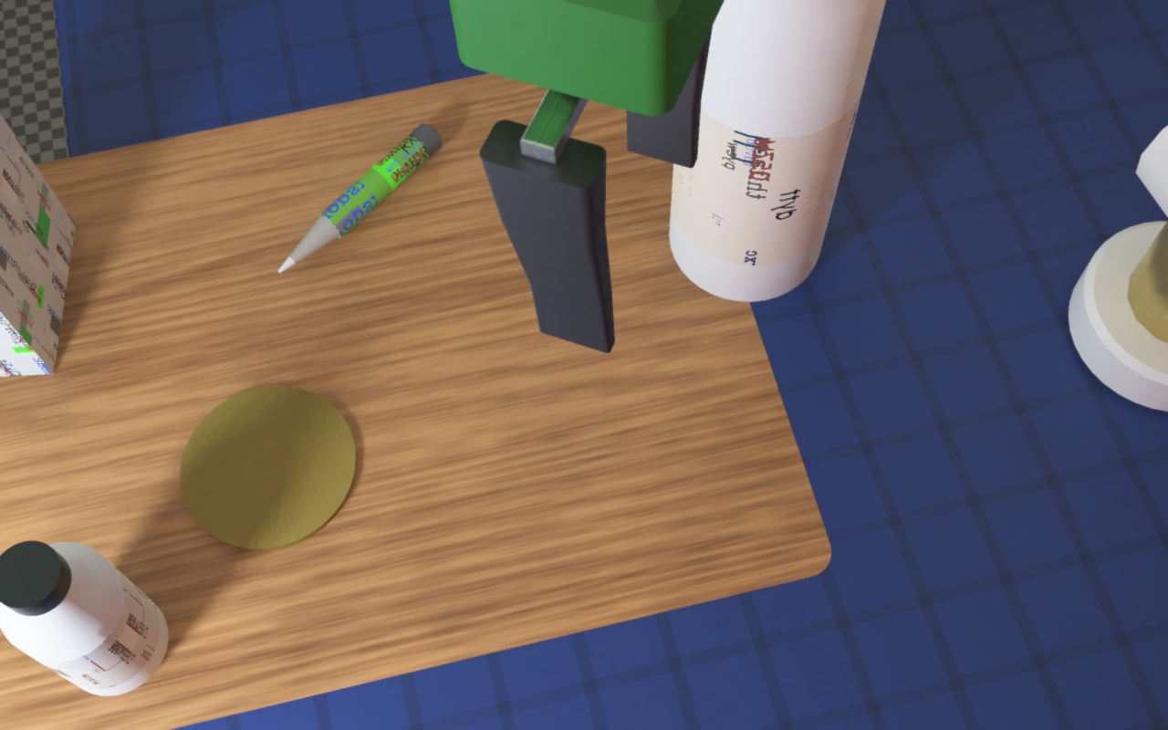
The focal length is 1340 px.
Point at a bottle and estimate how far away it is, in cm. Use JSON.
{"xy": [79, 616], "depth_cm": 58.9}
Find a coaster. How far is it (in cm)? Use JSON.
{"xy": [268, 468], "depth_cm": 71.1}
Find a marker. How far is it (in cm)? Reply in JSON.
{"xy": [368, 192], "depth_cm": 77.3}
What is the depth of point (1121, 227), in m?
0.771
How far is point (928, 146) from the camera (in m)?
0.799
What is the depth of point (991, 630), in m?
0.668
